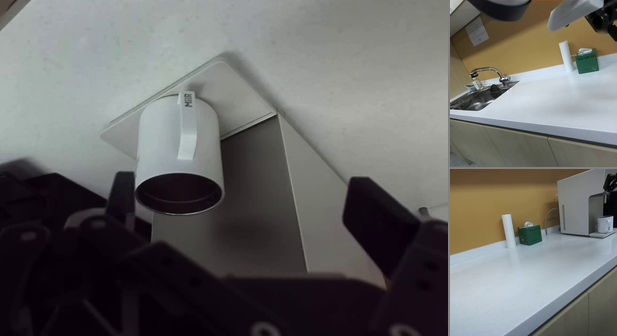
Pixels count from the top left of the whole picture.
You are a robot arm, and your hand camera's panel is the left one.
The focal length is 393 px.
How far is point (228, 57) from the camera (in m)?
0.387
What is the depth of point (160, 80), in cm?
41.5
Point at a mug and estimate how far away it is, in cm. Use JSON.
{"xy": [163, 135], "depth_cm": 36.4}
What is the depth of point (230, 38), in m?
0.369
